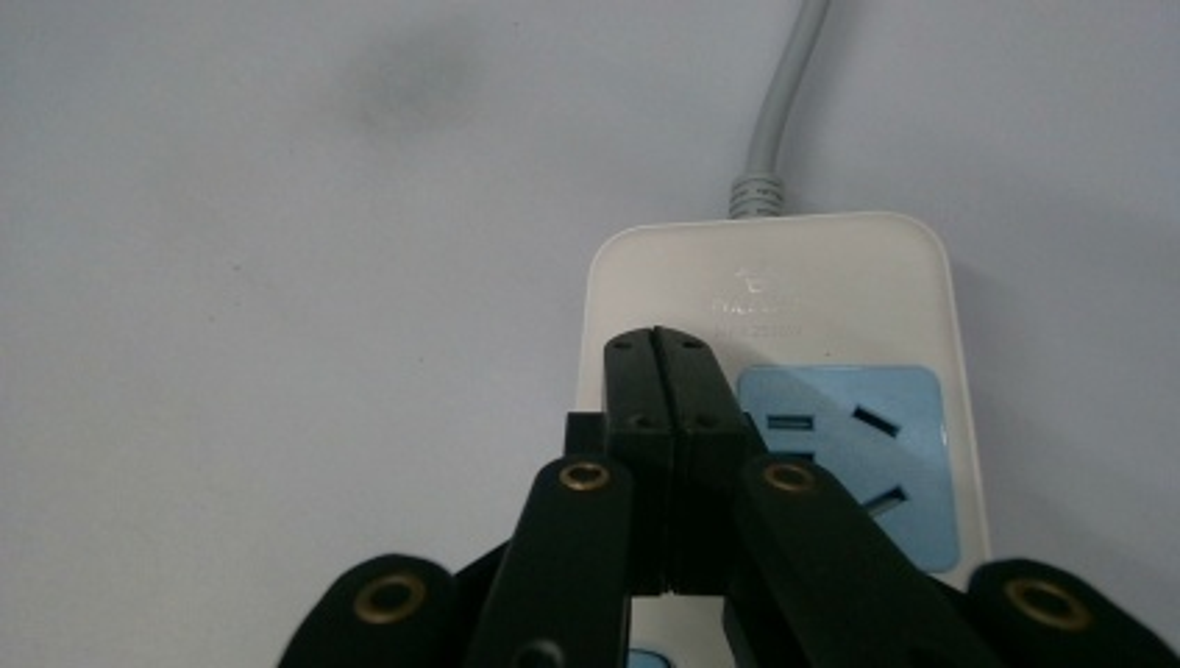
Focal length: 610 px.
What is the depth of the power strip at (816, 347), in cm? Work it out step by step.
True span ≈ 7.5 cm
Edges: (603, 248), (969, 418)
Span in the image = √((969 - 603)² + (418 - 248)²) = 404 px
Depth = focal length · true span / span in the image = 610 · 7.5 / 404 = 11.3 cm
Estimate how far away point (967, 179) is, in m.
0.144
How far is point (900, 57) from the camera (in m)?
0.161
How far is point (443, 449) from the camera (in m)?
0.153
